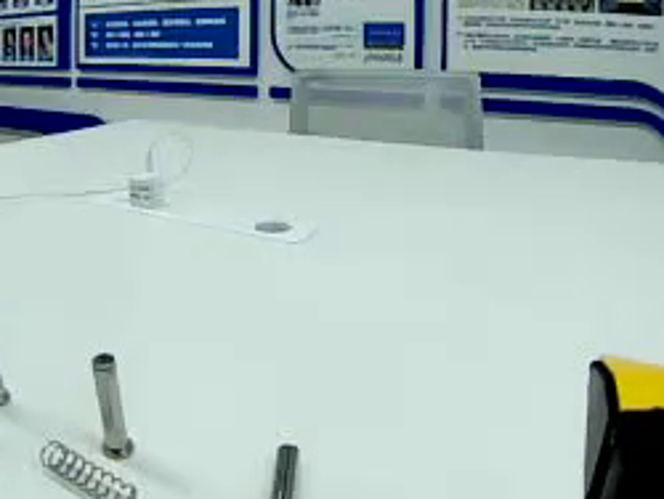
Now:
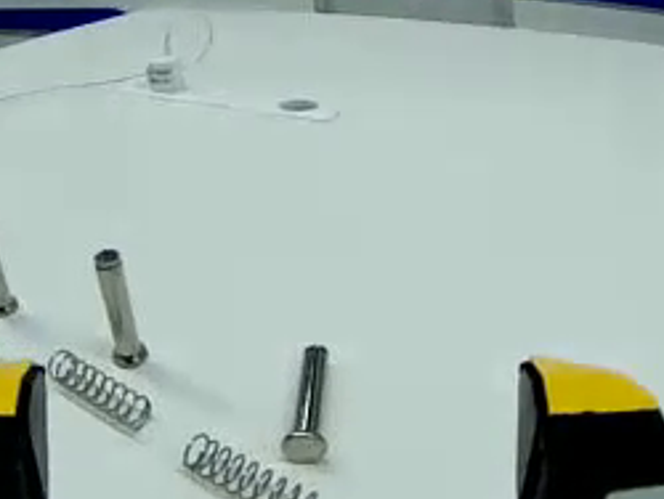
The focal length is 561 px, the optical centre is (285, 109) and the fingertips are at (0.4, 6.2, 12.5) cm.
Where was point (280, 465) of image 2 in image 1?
out of view
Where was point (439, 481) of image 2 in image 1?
out of view
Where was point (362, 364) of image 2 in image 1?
[330, 462]
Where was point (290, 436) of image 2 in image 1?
out of view
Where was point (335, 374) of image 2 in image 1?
[306, 470]
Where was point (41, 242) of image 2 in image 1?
[36, 342]
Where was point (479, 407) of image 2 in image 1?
out of view
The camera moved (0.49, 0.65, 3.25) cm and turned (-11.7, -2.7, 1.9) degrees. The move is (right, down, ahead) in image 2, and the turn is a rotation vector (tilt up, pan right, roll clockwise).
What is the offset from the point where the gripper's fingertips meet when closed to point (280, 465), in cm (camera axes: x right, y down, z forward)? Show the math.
Same point in image 1: out of view, so can't triangulate
Depth ≈ 18.0 cm
Right of the camera ≈ -0.2 cm
Down from the camera ≈ 13.4 cm
Offset = (right, down, depth) − fingertips = (-0.2, 13.4, 18.0) − (0.4, 6.2, 12.5) = (-0.6, 7.2, 5.5) cm
Between the fingers? no
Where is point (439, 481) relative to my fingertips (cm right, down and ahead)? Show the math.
Same point in image 1: out of view, so can't triangulate
Depth ≈ 16.6 cm
Right of the camera ≈ 5.6 cm
Down from the camera ≈ 13.6 cm
Offset = (right, down, depth) − fingertips = (5.6, 13.6, 16.6) − (0.4, 6.2, 12.5) = (5.2, 7.4, 4.1) cm
Between the fingers? no
